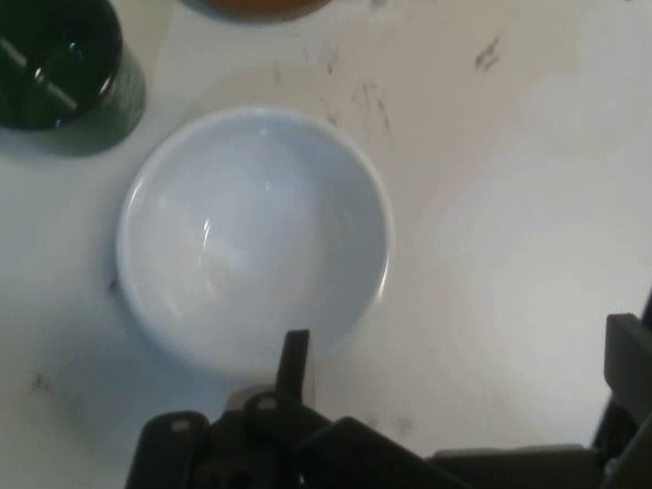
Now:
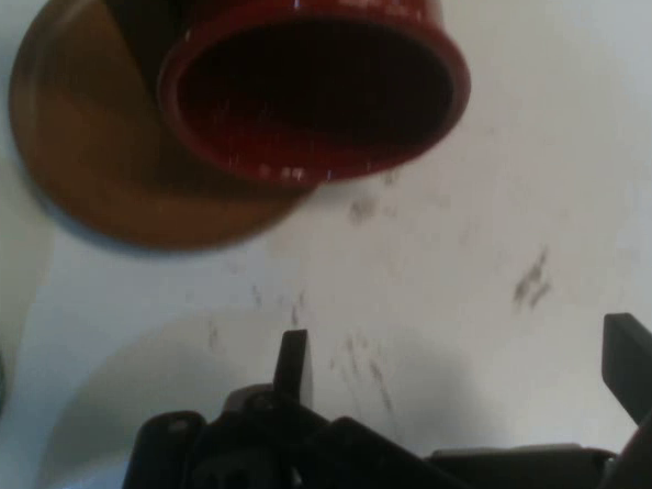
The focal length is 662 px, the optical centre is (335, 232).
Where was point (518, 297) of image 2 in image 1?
[477, 63]
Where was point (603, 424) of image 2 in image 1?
[521, 144]
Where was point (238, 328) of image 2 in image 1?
[293, 73]
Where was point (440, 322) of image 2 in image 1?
[425, 78]
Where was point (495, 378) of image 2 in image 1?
[456, 114]
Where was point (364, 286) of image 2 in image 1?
[377, 52]
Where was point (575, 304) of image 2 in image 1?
[514, 71]
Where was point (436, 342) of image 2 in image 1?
[421, 90]
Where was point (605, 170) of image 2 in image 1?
out of view
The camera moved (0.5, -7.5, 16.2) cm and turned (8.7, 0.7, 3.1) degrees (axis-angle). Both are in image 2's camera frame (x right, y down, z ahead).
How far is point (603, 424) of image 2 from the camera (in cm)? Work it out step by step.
Same point in image 1: (521, 144)
Lens distortion: small
Without the rotation = (521, 144) rotated by (-8.7, -0.7, -3.1) degrees = (508, 236)
Shift in y = 236 - 424 = -188 px
Pixels from centre = 236 - 232 = 4 px
Depth = (focal length * move down - pixels from centre * move ahead) / shift = (662 * (-7.5) - 4 * 16.2) / (-188) = (-4965 - 64.8) / (-188) = -5029.8 / (-188) = 26.8 cm
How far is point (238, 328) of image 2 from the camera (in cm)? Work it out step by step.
Same point in image 1: (293, 73)
Lens distortion: small
Without the rotation = (293, 73) rotated by (-8.7, -0.7, -3.1) degrees = (280, 179)
Shift in y = 179 - 328 = -149 px
Pixels from centre = 179 - 232 = -53 px
Depth = (focal length * move down - pixels from centre * move ahead) / shift = (662 * (-7.5) - (-53) * 16.2) / (-149) = (-4965 - (-858.6)) / (-149) = -4106.4 / (-149) = 27.6 cm
